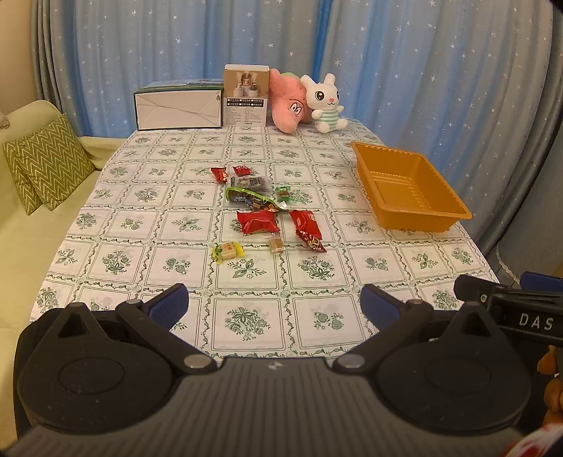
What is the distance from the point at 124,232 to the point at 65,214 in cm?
81.9

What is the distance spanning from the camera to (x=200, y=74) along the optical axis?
0.951m

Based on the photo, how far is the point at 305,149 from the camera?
2.166ft

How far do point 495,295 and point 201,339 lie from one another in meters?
0.292

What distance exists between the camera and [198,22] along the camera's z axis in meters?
0.795

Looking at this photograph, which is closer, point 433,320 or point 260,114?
point 433,320

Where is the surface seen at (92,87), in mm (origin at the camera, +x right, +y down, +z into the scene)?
(-955, -706, 994)

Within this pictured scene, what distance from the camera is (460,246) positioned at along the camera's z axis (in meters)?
0.433

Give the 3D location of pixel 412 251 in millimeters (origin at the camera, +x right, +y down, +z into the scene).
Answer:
(241, 52, 415)

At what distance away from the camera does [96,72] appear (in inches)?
37.25

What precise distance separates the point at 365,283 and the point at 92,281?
400 millimetres

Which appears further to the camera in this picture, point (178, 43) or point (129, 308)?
point (178, 43)

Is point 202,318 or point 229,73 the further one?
point 229,73

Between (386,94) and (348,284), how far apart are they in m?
0.891

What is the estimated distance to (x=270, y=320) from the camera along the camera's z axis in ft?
1.007

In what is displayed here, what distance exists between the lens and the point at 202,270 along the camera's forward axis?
1.166 feet

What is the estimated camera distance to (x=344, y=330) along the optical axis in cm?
30.1

